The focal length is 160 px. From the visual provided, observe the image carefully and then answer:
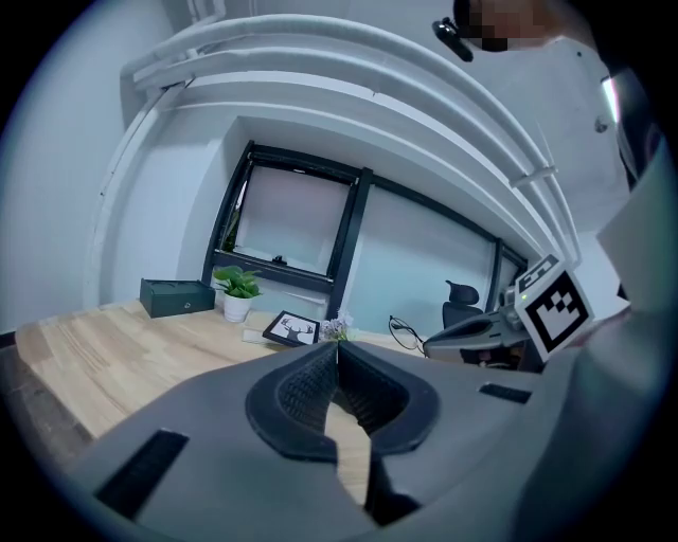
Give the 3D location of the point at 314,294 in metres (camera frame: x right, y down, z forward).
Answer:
(-0.171, 0.184, 1.080)

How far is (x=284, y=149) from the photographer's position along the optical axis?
0.979m

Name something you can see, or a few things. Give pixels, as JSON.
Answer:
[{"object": "glasses", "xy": [408, 332]}]

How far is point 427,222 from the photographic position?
1247 millimetres

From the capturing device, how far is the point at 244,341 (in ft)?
1.335

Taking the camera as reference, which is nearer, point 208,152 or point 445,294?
point 208,152

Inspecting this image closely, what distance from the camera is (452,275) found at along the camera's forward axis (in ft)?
4.349

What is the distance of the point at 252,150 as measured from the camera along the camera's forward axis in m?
0.926

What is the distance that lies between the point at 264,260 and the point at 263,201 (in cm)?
44.5

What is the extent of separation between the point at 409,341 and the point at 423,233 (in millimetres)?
907

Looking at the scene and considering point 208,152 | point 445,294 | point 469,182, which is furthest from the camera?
point 445,294

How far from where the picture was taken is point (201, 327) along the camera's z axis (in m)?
0.379

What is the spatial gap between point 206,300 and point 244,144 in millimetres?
1064

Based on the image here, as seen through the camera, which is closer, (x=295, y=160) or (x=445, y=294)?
(x=295, y=160)

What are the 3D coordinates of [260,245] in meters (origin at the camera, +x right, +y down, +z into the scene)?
(-0.588, -0.173, 1.117)

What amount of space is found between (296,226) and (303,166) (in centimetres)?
42.6

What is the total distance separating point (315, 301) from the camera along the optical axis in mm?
1084

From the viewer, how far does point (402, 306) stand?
1.248m
